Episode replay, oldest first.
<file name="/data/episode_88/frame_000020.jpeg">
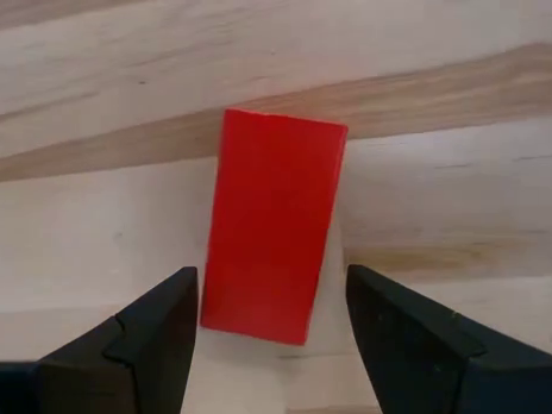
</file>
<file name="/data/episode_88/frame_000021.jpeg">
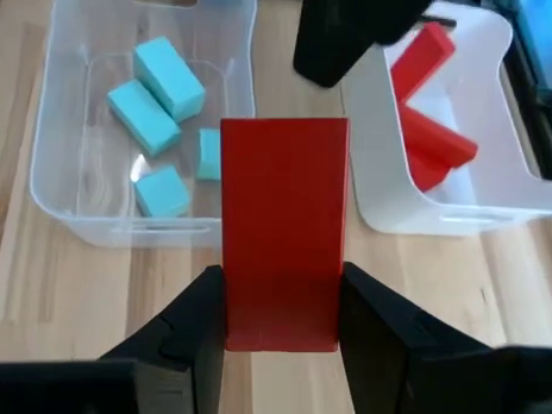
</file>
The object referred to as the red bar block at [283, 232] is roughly 5.8 cm long.
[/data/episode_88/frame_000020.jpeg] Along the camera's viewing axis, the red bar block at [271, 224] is 10.1 cm out.
